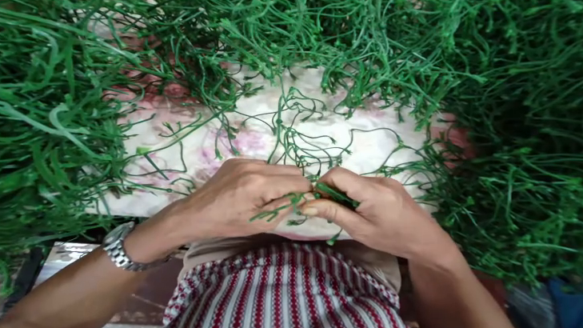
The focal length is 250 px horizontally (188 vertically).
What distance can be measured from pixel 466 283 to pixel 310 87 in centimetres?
28.1

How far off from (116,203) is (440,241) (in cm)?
28.2

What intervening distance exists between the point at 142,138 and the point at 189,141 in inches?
1.88

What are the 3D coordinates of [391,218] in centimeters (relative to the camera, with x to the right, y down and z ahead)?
(7.0, 5.0, 18.9)

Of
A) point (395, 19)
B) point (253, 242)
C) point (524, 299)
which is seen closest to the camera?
point (395, 19)

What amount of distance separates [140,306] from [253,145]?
1.560 ft

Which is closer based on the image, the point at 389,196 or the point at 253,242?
the point at 389,196

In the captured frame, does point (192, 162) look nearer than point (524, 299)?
Yes

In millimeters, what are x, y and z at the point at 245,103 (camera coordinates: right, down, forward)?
(-53, -92, 281)

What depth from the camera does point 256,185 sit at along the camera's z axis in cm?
17.5

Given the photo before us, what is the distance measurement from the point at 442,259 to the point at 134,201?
27.0cm

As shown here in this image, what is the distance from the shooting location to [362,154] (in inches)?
11.35

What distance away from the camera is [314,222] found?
263mm

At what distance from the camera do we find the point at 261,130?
27.8cm

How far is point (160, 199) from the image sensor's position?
0.815ft

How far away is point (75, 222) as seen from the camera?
0.621 feet

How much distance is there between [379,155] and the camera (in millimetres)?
292

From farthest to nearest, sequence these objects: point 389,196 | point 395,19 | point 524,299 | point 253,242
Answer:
point 524,299 > point 253,242 > point 395,19 > point 389,196

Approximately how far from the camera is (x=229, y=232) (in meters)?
0.187

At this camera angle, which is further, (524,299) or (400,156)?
(524,299)

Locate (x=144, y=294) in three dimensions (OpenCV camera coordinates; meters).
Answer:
(-0.275, 0.319, 0.494)

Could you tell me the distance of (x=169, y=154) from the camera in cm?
25.8

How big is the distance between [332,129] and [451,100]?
16.0cm
